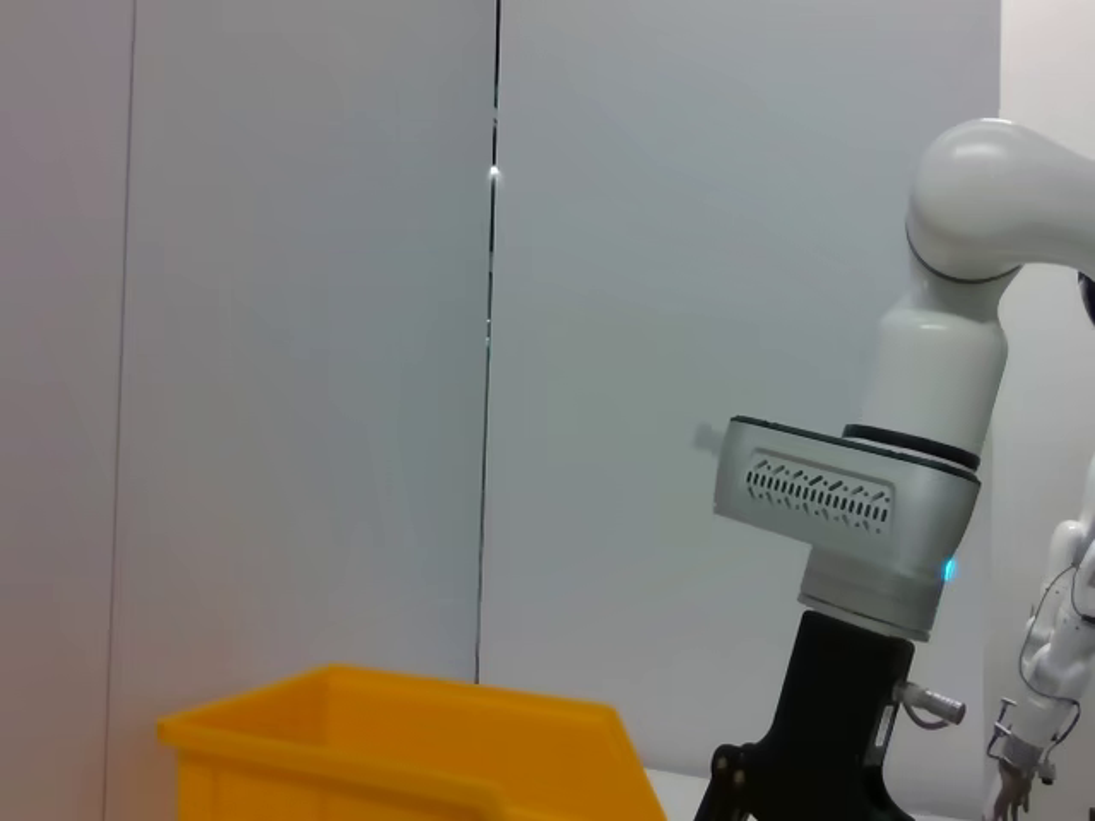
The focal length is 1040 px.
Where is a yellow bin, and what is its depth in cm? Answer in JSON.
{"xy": [344, 770], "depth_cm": 45.7}
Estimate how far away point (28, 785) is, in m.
0.490
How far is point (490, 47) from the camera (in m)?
0.890
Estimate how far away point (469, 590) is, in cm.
87.5
